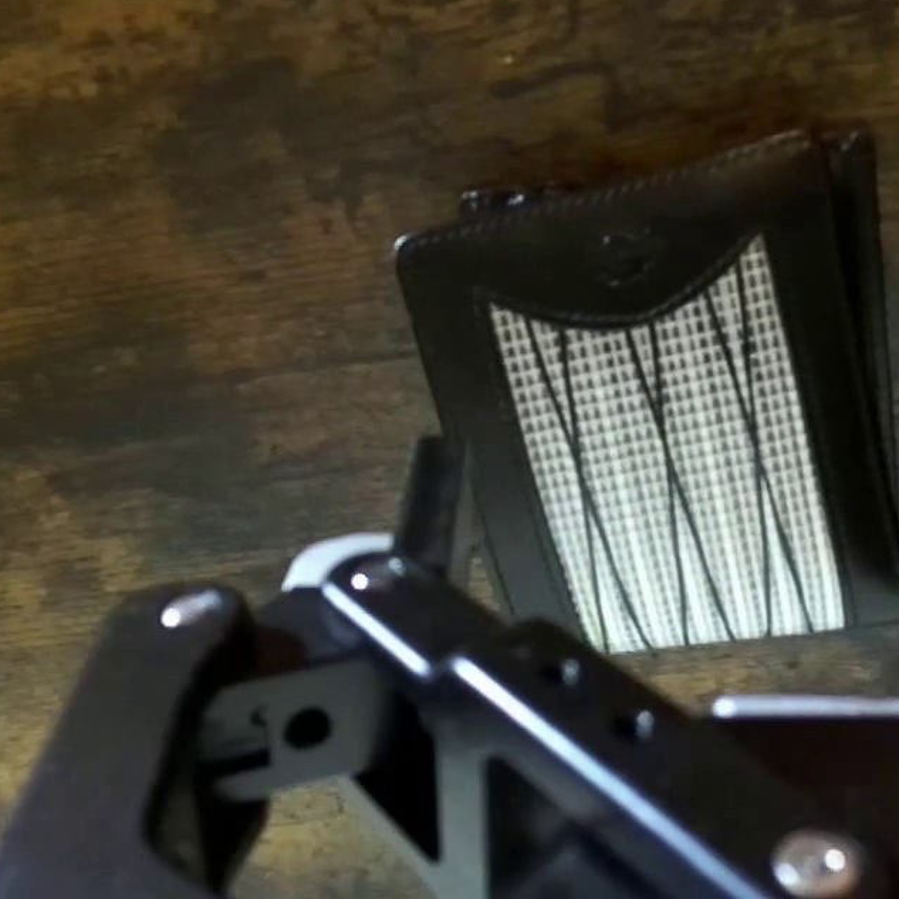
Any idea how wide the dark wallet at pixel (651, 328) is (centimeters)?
9.6

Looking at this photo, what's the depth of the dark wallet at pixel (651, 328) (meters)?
0.212

